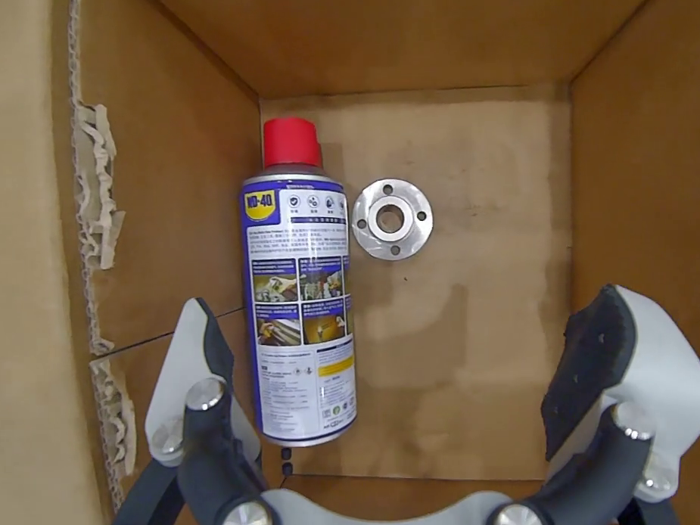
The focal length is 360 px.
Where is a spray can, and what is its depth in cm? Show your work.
Pixel: (292, 209)
Endpoints: (289, 117), (307, 445)
Apparent size = √((307 - 289)² + (445 - 117)²) = 328 px
Real size ≈ 19.3 cm
Distance = focal length × real size / apparent size = 360 × 19.3 / 328 = 21.2 cm
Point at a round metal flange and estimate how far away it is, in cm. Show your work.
Pixel: (393, 212)
Endpoints: (392, 178), (392, 259)
Apparent size = 259 - 178 = 81 px
Real size ≈ 5.6 cm
Distance = focal length × real size / apparent size = 360 × 5.6 / 81 = 24.9 cm
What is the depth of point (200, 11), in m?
0.156
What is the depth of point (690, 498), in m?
0.139
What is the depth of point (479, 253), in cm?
25.5
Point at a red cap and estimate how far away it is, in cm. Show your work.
Pixel: (292, 137)
Endpoints: (263, 141), (317, 141)
Apparent size = 317 - 263 = 54 px
Real size ≈ 3.1 cm
Distance = focal length × real size / apparent size = 360 × 3.1 / 54 = 20.7 cm
